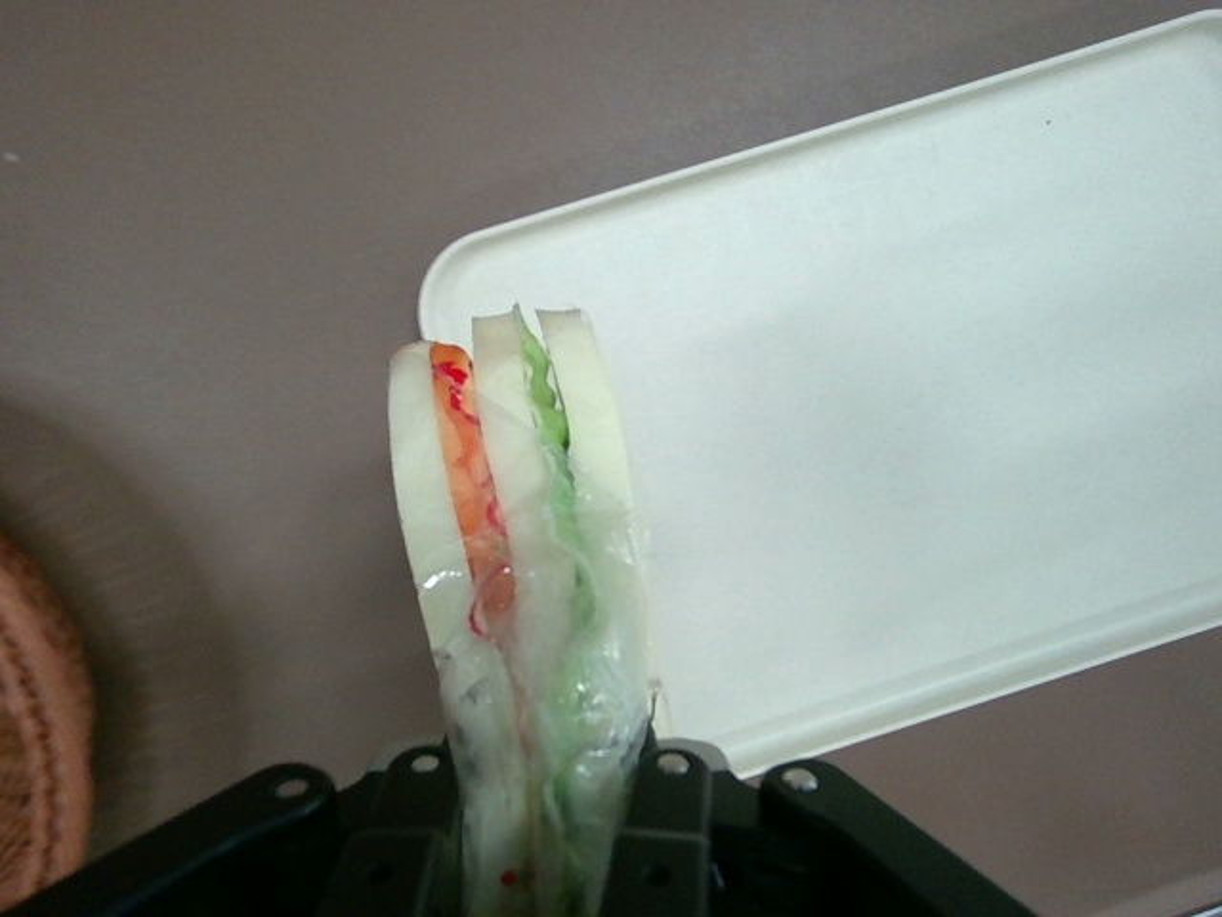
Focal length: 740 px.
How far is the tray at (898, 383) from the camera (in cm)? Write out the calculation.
Physical span ≈ 27.1 cm
Edges: (809, 135), (982, 702)
Span in pixels = √((982 - 809)² + (702 - 135)²) = 593 px
Depth = focal length · physical span / span in pixels = 740 · 27.1 / 593 = 33.8 cm
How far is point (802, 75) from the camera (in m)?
0.311
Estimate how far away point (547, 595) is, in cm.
14.1
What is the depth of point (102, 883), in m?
0.091
